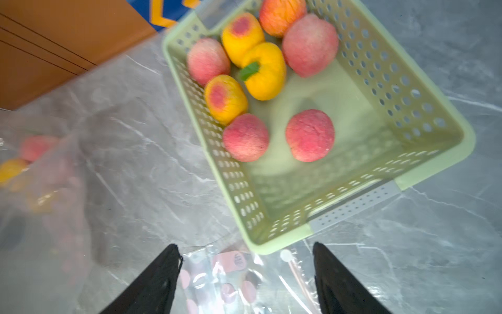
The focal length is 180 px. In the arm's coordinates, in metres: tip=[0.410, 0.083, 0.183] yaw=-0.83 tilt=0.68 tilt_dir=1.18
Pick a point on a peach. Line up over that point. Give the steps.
Peach: at (309, 134)
Spot straight below the gripper: (283, 209)
Offset right in the image ≈ 0.037 m
Offset up in the image ≈ 0.084 m
Image right, in the arm's axes = (cos(yaw), sin(yaw)) = (cos(-0.83), sin(-0.83)) = (0.675, -0.738)
Image up, in the arm's axes = (-sin(yaw), cos(yaw)) = (0.738, 0.675)
Move = offset right * image right + offset up * image up = 0.037 * (0.675, -0.738) + 0.084 * (0.738, 0.675) = (0.087, 0.029) m
Goal = tip + move = (0.410, 0.083) + (0.087, 0.029) = (0.497, 0.112) m
Length of the move = sqrt(0.087^2 + 0.029^2) = 0.092 m
Lined up to begin with (within 0.02 m)? 0.092 >= 0.02, so no
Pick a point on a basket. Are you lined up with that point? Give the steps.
Basket: at (440, 152)
Spot straight below the gripper: (283, 209)
Offset right in the image ≈ 0.135 m
Offset up in the image ≈ 0.058 m
Image right, in the arm's axes = (cos(yaw), sin(yaw)) = (cos(-0.83), sin(-0.83)) = (0.675, -0.738)
Image up, in the arm's axes = (-sin(yaw), cos(yaw)) = (0.738, 0.675)
Move = offset right * image right + offset up * image up = 0.135 * (0.675, -0.738) + 0.058 * (0.738, 0.675) = (0.134, -0.060) m
Goal = tip + move = (0.410, 0.083) + (0.134, -0.060) = (0.544, 0.023) m
Length of the move = sqrt(0.134^2 + (-0.060)^2) = 0.147 m
Lined up (within 0.02 m)? 0.147 >= 0.02, so no
